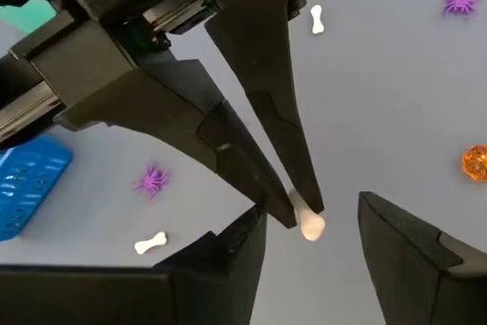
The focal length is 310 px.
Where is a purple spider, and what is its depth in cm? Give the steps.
Location: (152, 182)
Edge pixels: (144, 191), (159, 168)
Span in the image = √((159 − 144)² + (191 − 168)²) = 27 px
Real span ≈ 2.3 cm
Depth = focal length × real span / span in the image = 310 × 2.3 / 27 = 26.4 cm
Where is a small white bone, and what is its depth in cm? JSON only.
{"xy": [143, 246], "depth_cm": 24.2}
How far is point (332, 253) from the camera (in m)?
0.207
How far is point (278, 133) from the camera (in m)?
0.100
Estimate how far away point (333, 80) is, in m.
0.244
